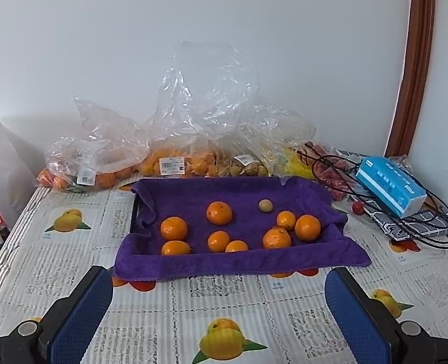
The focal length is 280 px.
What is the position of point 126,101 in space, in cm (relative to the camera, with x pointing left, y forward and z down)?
(22.7, 61.6, -19.0)

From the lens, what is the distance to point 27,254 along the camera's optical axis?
1.194 ft

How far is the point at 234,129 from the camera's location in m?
0.432

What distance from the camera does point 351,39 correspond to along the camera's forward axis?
0.606m

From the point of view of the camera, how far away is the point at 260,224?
0.480m

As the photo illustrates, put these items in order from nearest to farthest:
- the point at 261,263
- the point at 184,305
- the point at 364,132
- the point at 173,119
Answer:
the point at 184,305 → the point at 261,263 → the point at 173,119 → the point at 364,132

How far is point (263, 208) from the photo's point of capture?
1.654 feet

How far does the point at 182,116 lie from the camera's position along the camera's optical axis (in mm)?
435

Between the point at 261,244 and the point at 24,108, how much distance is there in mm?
648

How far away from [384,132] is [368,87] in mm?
164

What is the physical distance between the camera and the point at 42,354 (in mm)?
57

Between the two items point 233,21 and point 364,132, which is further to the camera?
point 364,132

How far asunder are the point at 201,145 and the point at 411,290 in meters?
0.479

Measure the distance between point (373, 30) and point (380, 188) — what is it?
1.394ft

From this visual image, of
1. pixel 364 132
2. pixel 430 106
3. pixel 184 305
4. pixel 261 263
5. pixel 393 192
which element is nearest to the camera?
pixel 184 305

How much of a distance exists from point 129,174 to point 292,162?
1.175ft

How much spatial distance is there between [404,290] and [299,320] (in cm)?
19.4

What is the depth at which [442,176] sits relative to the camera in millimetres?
587

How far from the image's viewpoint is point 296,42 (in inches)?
23.61

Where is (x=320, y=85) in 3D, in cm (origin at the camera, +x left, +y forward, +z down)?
(-24.8, 66.2, -25.0)

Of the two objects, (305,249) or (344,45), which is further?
(344,45)

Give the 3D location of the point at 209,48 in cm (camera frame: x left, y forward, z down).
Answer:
(2.6, 48.4, -24.9)
